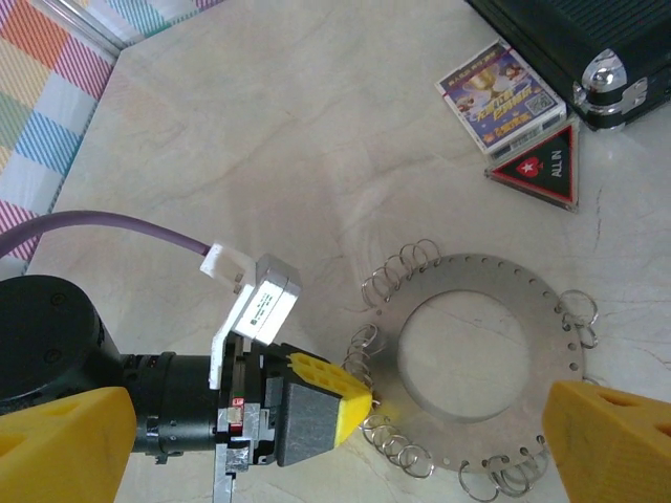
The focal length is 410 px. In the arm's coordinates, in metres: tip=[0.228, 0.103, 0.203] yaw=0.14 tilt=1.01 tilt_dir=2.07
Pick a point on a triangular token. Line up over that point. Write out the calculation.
Triangular token: at (538, 173)
Going straight down, the gripper lands at: (498, 434)
Error right in the image: about 0.057 m
Error up in the image: about 0.161 m
Image right, in the arm's axes = (cos(yaw), sin(yaw)) = (cos(0.14), sin(0.14)) = (0.990, 0.140)
Image up, in the arm's axes = (-sin(yaw), cos(yaw)) = (-0.140, 0.990)
Move = error right * image right + error up * image up = 0.057 * (0.990, 0.140) + 0.161 * (-0.140, 0.990) = (0.034, 0.167) m
Target = tip + move = (0.228, 0.103) + (0.034, 0.167) = (0.262, 0.270) m
Length of the move = sqrt(0.034^2 + 0.167^2) = 0.170 m
Lined up before the move (within 0.02 m)? 0.170 >= 0.02, so no
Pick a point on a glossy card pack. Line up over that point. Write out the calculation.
Glossy card pack: at (501, 92)
Going straight down, the gripper lands at: (498, 434)
Error right in the image: about 0.048 m
Error up in the image: about 0.230 m
Image right, in the arm's axes = (cos(yaw), sin(yaw)) = (cos(0.14), sin(0.14)) = (0.990, 0.140)
Image up, in the arm's axes = (-sin(yaw), cos(yaw)) = (-0.140, 0.990)
Move = error right * image right + error up * image up = 0.048 * (0.990, 0.140) + 0.230 * (-0.140, 0.990) = (0.015, 0.234) m
Target = tip + move = (0.228, 0.103) + (0.015, 0.234) = (0.243, 0.337) m
Length of the move = sqrt(0.015^2 + 0.234^2) = 0.234 m
Lined up before the move (within 0.02 m)? 0.234 >= 0.02, so no
